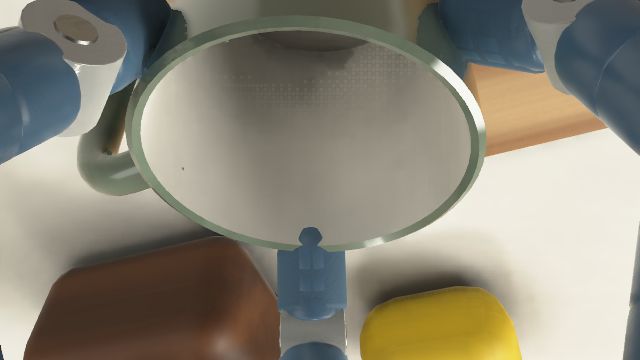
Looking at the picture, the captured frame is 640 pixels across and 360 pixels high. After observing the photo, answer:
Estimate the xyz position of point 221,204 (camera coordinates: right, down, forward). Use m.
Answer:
(-0.025, 0.006, 0.152)

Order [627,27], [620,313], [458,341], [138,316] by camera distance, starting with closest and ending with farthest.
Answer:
[627,27] < [138,316] < [458,341] < [620,313]

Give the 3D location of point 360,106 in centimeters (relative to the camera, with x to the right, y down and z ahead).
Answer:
(1.2, -2.2, 17.9)

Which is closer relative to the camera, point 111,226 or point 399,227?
point 399,227

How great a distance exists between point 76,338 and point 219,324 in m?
0.080

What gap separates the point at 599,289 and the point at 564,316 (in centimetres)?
3.2

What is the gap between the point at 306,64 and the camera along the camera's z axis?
19.3 cm

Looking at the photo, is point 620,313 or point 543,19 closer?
point 543,19

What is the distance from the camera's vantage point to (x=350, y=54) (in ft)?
0.636

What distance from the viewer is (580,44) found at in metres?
0.088

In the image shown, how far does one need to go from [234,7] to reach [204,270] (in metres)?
0.237

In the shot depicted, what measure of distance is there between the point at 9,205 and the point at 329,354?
0.268 meters

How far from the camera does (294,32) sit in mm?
191

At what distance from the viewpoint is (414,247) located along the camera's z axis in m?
0.360

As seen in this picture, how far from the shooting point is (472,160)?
12.5 cm

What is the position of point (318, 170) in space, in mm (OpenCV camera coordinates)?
(0, -3, 169)

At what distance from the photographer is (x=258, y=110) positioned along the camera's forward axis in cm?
17.6

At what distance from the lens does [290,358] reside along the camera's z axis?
0.147 m

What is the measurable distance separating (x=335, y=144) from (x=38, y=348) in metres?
0.237

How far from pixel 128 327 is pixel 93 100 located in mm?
238

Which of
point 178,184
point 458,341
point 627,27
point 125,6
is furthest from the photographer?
point 458,341

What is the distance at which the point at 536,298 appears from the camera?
390mm

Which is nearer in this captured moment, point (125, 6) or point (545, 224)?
point (125, 6)
